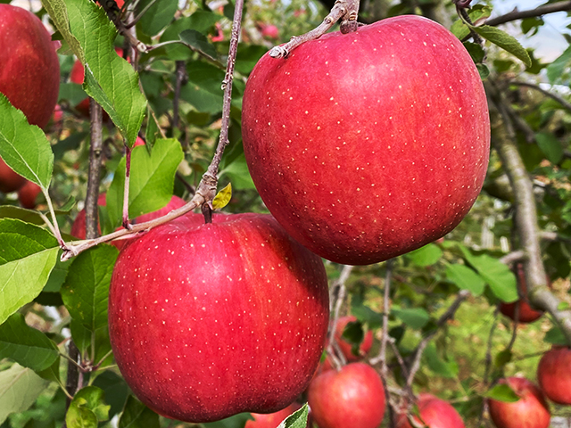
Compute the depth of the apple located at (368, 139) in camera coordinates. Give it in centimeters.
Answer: 24.9 cm
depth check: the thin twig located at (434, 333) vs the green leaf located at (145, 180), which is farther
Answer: the thin twig
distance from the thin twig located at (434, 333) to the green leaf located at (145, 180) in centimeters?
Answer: 28.7 cm
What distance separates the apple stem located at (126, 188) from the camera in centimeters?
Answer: 28.5 cm
